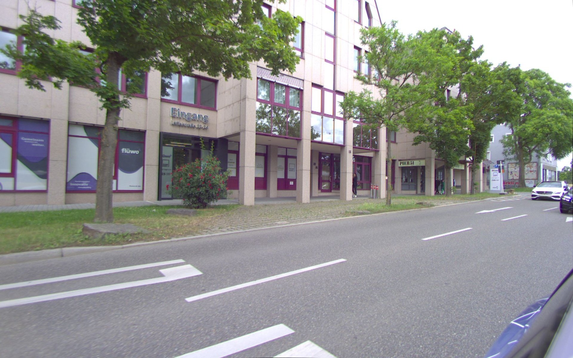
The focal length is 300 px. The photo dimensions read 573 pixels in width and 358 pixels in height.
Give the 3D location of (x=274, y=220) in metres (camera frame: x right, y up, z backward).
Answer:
(-0.27, -1.44, -9.89)

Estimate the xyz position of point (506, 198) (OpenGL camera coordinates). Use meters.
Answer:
(16.34, -1.61, -21.59)

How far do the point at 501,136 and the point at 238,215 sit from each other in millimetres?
53419

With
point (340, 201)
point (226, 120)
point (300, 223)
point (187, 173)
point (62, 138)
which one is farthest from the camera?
point (340, 201)

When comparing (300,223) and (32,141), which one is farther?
(32,141)

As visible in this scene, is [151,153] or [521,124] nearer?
[151,153]

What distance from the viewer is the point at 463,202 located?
1788 cm

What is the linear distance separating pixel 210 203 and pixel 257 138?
5.00m

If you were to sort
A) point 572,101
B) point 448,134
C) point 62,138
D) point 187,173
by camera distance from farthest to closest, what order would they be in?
point 572,101 > point 448,134 > point 62,138 > point 187,173

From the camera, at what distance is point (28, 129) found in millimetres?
12275

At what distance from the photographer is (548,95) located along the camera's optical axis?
3451 cm

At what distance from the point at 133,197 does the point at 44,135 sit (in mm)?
4360

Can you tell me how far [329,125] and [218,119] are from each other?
6665 mm

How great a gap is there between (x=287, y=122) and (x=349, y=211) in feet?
20.9

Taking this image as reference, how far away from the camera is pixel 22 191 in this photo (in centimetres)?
1211

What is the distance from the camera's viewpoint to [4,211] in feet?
30.3

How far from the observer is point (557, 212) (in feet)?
43.0

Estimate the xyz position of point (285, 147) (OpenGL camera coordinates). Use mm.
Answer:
(199, 1882, -20429)

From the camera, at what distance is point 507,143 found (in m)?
43.4

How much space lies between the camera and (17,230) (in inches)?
264

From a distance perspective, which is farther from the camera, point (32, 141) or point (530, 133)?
point (530, 133)

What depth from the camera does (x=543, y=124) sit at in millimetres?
32708

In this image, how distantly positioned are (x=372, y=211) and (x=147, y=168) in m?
10.8
